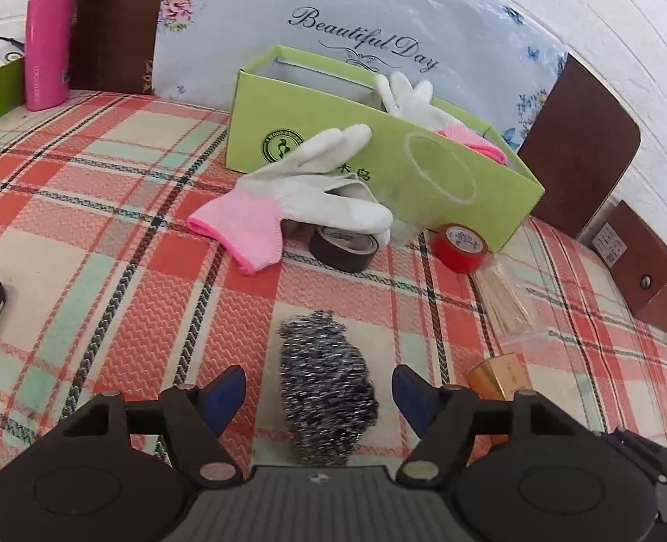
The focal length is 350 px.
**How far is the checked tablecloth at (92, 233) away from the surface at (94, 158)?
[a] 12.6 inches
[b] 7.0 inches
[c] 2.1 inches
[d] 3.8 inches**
[d]

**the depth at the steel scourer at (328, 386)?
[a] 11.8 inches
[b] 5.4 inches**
[b]

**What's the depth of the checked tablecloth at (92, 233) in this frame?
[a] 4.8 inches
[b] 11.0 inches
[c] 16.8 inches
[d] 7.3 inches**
[d]

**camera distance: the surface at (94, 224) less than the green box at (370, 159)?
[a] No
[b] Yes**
[b]

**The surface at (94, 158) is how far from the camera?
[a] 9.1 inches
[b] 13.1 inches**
[a]

